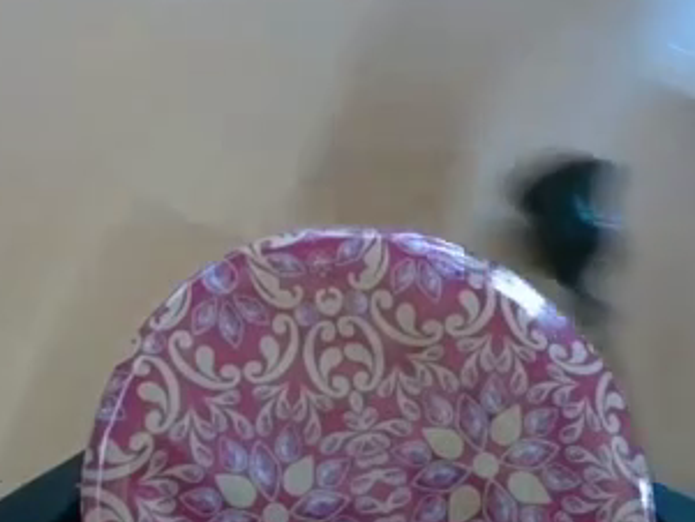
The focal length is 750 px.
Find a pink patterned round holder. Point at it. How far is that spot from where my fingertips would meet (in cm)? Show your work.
Where the fingertips would meet: at (337, 482), depth: about 11.0 cm
Pink patterned round holder: at (365, 490), depth: about 7.8 cm
Forward = object depth - fingertip depth = 7.8 - 11.0 = -3.2 cm
Right of the fingertips: about 0.0 cm
Down from the fingertips: about -0.4 cm
Distance = sqrt(forward^2 + right^2 + down^2) = sqrt((-3.2)^2 + 0.0^2 + (-0.4)^2) = 3.2 cm
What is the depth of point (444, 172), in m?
0.25
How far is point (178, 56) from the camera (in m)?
0.25
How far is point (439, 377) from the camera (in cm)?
8.1
